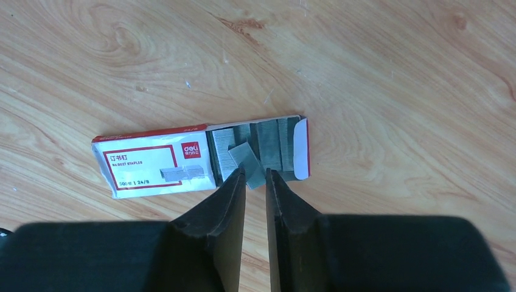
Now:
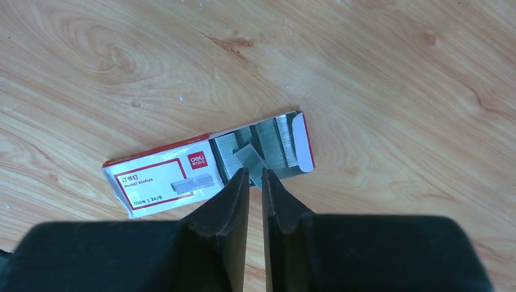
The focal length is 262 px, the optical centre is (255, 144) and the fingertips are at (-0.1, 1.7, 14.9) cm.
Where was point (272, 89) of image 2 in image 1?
[284, 75]
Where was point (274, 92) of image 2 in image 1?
[285, 78]
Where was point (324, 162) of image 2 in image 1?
[336, 154]
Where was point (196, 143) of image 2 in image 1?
[192, 133]
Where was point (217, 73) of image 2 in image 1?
[225, 57]
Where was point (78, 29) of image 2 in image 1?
[82, 7]
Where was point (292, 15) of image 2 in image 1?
out of view
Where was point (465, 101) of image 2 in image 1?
[495, 93]
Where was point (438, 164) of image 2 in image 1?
[460, 160]
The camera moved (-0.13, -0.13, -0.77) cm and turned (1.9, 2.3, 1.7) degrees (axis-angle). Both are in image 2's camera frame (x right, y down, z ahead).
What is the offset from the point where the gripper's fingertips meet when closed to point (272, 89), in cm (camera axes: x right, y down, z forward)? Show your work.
In image 1: (284, 75)
Lens distortion: small
Corrected for the turn = (284, 75) rotated by (-1.9, -2.3, -1.7) degrees = (271, 84)
Shift in y = 84 - 89 = -5 px, too small to triangulate
Depth ≈ 15.5 cm
Right of the camera = (x - centre x) · depth / focal length = (272 - 255) · 15.5 / 262 = 1.0 cm
Down from the camera = (y - centre y) · depth / focal length = (89 - 144) · 15.5 / 262 = -3.3 cm
Offset = (right, down, depth) - fingertips = (1.0, -3.3, 15.5) - (-0.1, 1.7, 14.9) = (1.1, -5.0, 0.6) cm
Between the fingers? no
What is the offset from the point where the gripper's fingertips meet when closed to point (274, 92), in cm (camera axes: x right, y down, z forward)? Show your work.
In image 1: (285, 78)
Lens distortion: small
Corrected for the turn = (285, 78) rotated by (-1.9, -2.3, -1.7) degrees = (272, 87)
Shift in y = 87 - 92 = -5 px, too small to triangulate
Depth ≈ 15.6 cm
Right of the camera = (x - centre x) · depth / focal length = (274 - 255) · 15.6 / 262 = 1.1 cm
Down from the camera = (y - centre y) · depth / focal length = (92 - 144) · 15.6 / 262 = -3.1 cm
Offset = (right, down, depth) - fingertips = (1.1, -3.1, 15.6) - (-0.1, 1.7, 14.9) = (1.2, -4.8, 0.7) cm
Between the fingers? no
